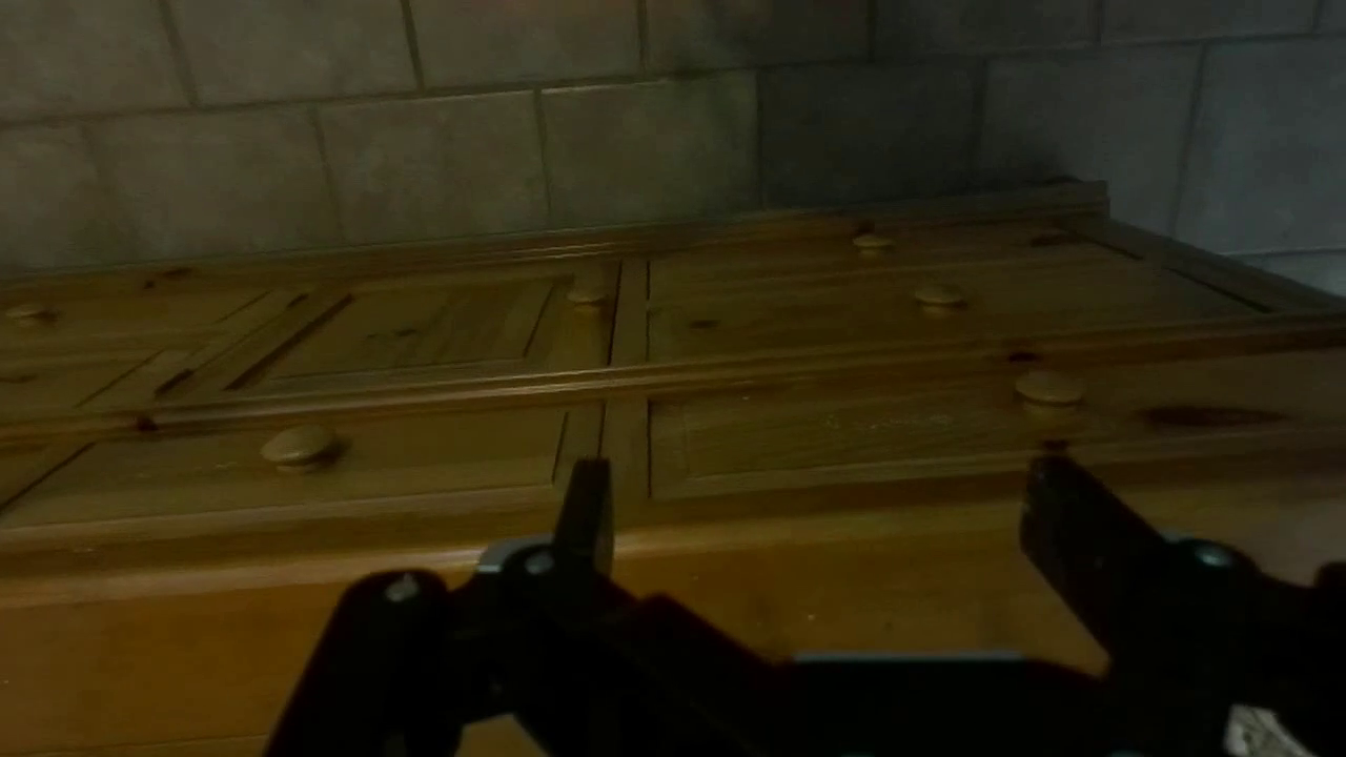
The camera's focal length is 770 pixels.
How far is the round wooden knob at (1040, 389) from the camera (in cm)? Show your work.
Actual size ≈ 4.3 cm
Opposite edges: (1016, 389), (1084, 389)
Apparent size = 1084 - 1016 = 68 px
Distance from the camera = focal length · actual size / apparent size = 770 · 4.3 / 68 = 48.7 cm
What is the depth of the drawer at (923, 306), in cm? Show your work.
Actual size ≈ 51.7 cm
Opposite edges: (648, 327), (1204, 286)
Apparent size = √((1204 - 648)² + (327 - 286)²) = 558 px
Distance from the camera = focal length · actual size / apparent size = 770 · 51.7 / 558 = 71.3 cm
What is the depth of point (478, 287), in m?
0.902
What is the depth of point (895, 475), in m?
0.350
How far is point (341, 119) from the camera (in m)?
1.053
